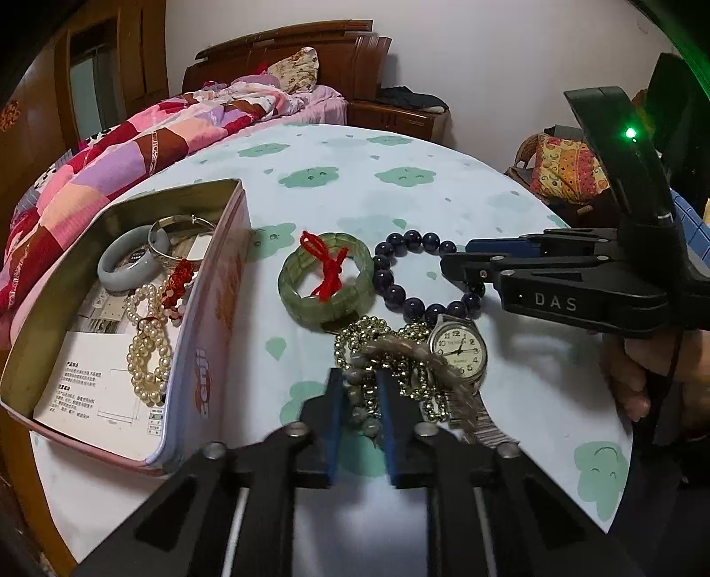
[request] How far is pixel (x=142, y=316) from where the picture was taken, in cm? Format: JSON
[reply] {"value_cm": 13.9}
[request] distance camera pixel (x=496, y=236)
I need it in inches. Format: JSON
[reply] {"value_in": 8.5}
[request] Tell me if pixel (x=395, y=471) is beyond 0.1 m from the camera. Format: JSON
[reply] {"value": false}
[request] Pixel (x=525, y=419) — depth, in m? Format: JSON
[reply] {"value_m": 0.116}
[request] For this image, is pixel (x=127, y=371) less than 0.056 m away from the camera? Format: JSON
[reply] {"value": false}
